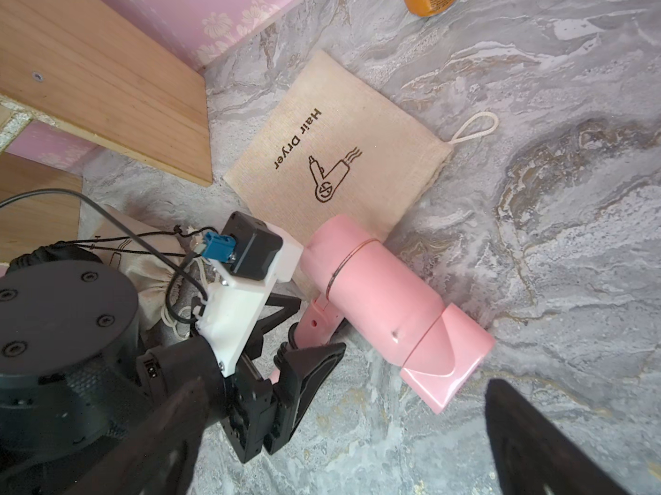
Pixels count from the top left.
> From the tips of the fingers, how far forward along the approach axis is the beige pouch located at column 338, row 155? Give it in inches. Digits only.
11.9
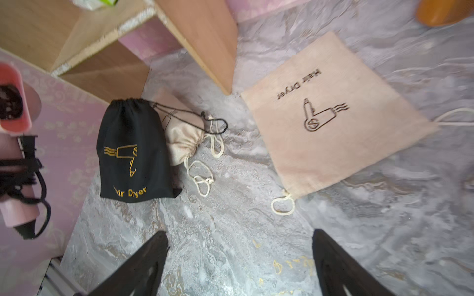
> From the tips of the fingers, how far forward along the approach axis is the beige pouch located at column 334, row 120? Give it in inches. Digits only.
8.1
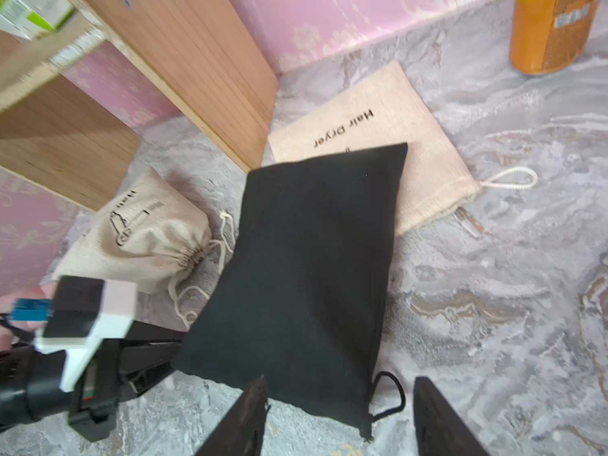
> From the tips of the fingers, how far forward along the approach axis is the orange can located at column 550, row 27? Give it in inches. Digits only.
9.2
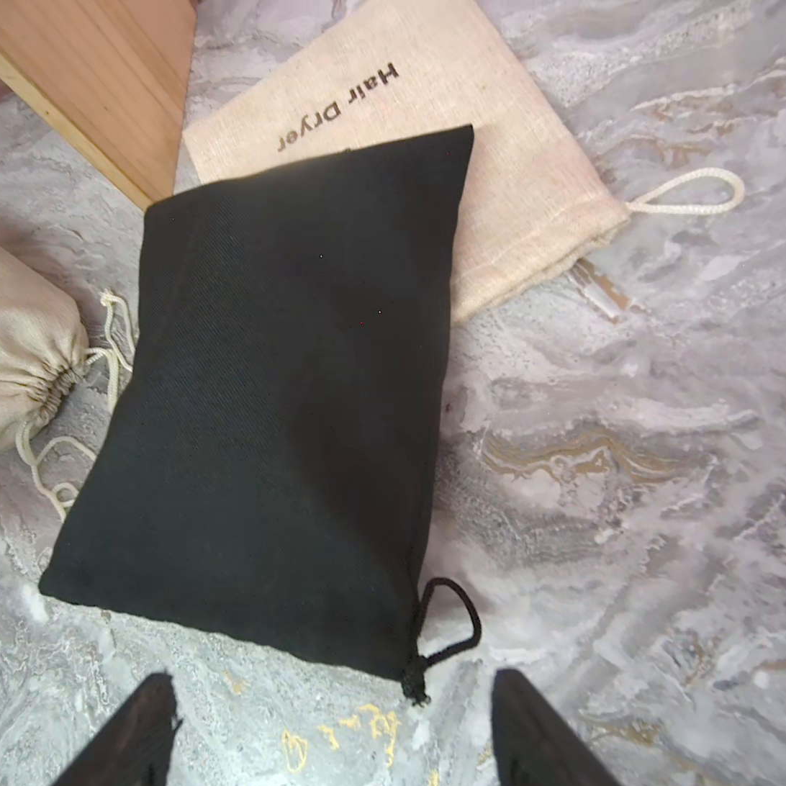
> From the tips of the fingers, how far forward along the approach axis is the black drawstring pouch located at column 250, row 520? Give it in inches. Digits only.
3.6
